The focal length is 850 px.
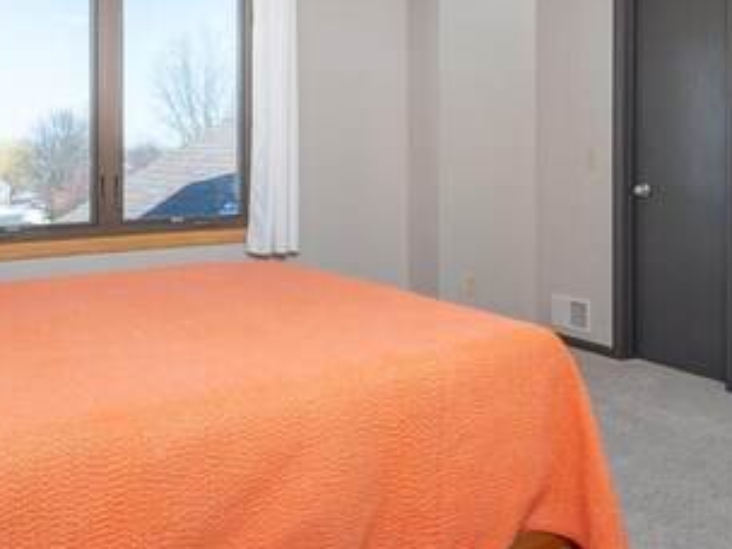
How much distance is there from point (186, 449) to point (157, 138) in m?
2.96

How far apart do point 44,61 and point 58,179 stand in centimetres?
55

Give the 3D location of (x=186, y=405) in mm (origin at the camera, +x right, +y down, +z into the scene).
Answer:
(-314, 226, 1539)

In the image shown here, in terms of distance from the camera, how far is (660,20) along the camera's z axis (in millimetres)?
4276

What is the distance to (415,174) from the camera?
192 inches

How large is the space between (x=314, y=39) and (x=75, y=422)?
3.40m

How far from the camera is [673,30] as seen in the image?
4.22 metres

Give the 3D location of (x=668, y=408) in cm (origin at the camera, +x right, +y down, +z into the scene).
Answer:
(135, 59, 381)

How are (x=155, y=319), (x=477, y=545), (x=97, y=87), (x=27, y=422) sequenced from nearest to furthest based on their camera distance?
1. (x=27, y=422)
2. (x=477, y=545)
3. (x=155, y=319)
4. (x=97, y=87)

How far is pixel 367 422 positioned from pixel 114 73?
2.87m

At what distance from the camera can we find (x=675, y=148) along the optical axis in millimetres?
4288

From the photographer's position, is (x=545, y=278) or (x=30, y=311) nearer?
(x=30, y=311)

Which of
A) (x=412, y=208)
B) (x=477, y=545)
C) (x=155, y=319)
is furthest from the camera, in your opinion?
(x=412, y=208)

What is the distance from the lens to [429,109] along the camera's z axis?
4694 mm

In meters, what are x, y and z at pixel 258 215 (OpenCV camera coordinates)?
(-0.54, -0.31, 4.32)

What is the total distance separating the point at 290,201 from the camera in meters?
4.35

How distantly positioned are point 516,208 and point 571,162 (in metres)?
0.44

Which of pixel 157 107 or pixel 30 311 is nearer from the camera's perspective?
pixel 30 311

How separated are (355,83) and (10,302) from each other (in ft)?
8.37

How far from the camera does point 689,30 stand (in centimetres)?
413

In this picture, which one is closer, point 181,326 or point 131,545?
point 131,545

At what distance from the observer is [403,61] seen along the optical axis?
4.82m

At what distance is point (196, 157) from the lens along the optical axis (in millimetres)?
4316
